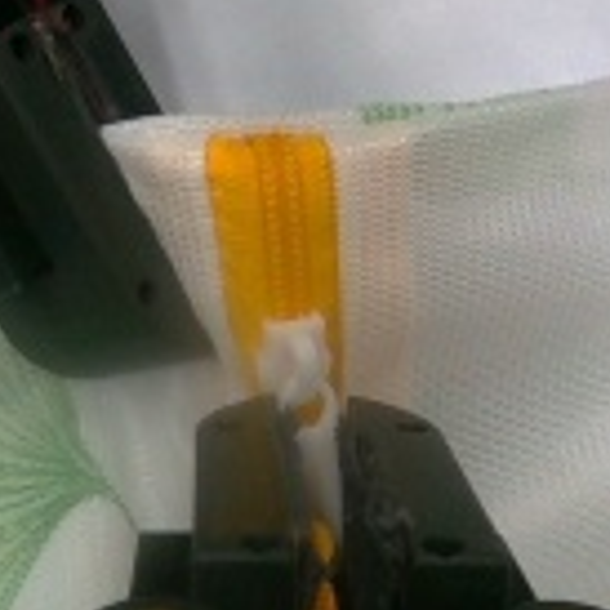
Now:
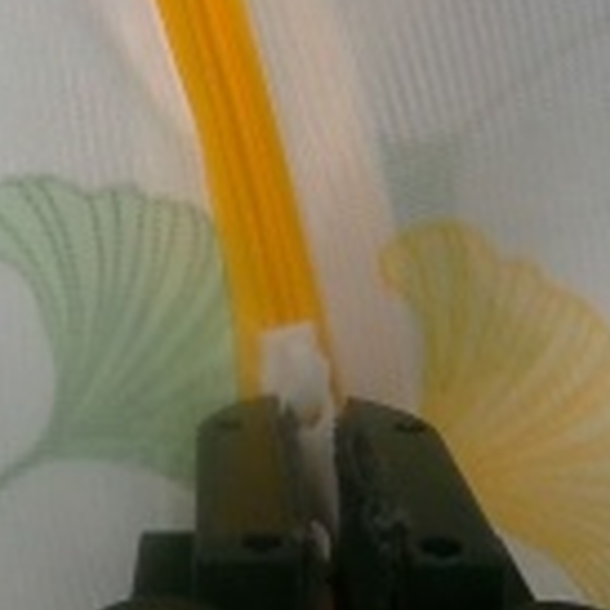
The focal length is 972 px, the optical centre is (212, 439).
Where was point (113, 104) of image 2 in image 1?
out of view
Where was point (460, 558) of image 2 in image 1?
on the gripper
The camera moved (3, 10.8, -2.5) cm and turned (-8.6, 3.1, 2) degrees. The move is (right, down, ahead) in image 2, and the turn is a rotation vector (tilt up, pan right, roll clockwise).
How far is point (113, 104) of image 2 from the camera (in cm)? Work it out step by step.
In image 1: out of view, so can't triangulate
Depth ~ 12.0 cm
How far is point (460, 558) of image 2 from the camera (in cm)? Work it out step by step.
In image 1: it moves with the camera, so can't triangulate
Depth ~ 7.3 cm
